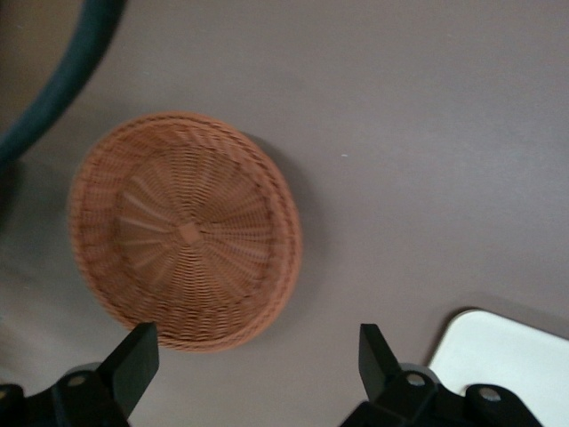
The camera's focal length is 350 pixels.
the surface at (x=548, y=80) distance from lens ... 35.6cm
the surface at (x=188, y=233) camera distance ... 44.0cm
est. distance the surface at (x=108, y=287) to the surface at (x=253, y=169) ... 25.2cm
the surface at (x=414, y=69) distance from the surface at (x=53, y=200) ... 50.5cm
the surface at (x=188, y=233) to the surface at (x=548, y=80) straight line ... 43.7cm
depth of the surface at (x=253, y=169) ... 38.9cm
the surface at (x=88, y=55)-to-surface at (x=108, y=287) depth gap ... 10.1cm
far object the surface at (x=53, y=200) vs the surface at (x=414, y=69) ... the surface at (x=53, y=200)
